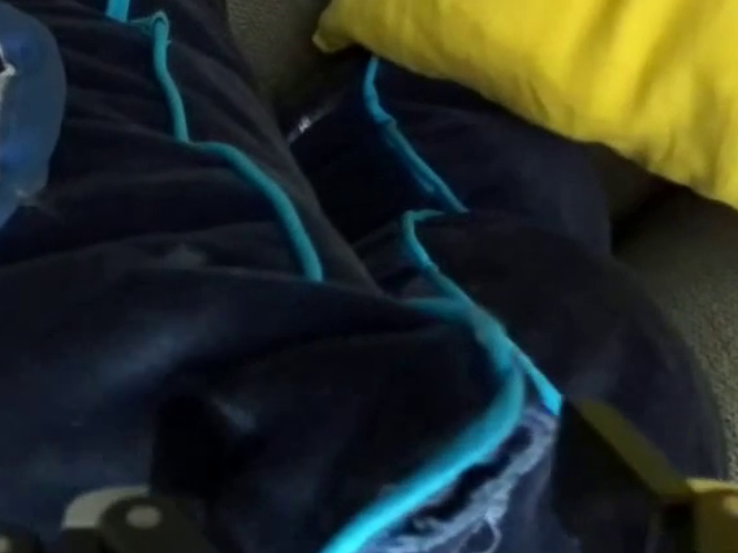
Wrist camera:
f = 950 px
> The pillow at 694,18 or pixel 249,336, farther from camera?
the pillow at 694,18
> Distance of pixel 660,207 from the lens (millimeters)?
464 millimeters
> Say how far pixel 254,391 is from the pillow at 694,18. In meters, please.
0.223 meters
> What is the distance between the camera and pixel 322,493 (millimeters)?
156 millimeters
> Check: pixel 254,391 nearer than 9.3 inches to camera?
yes
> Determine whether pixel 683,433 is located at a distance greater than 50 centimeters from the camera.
no
